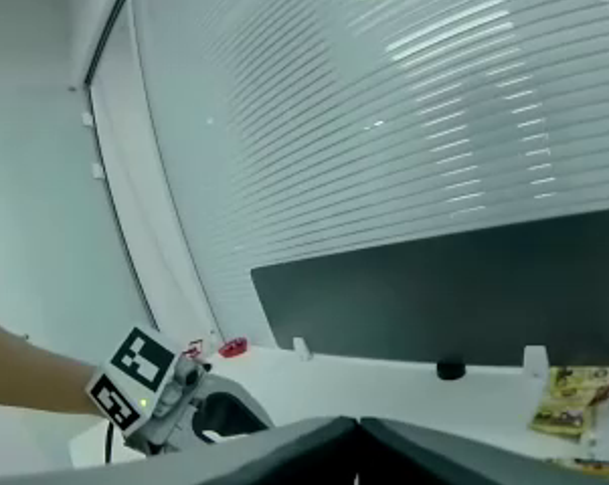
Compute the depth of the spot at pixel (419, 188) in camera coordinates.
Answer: That's 48.5 centimetres.
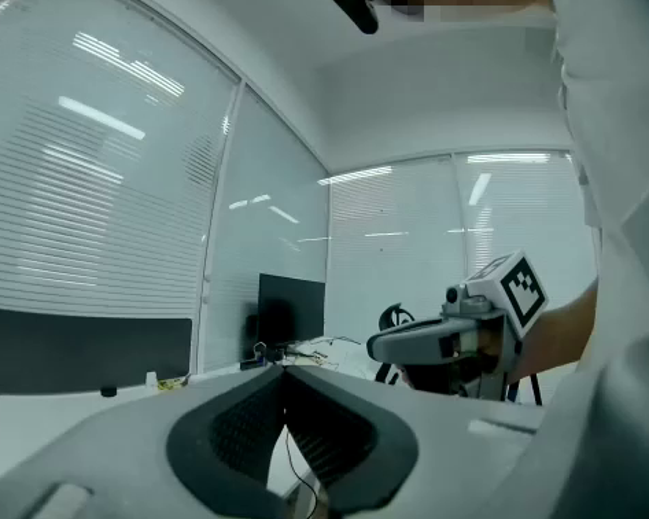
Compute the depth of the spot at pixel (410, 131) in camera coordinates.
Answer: That's 185.4 centimetres.
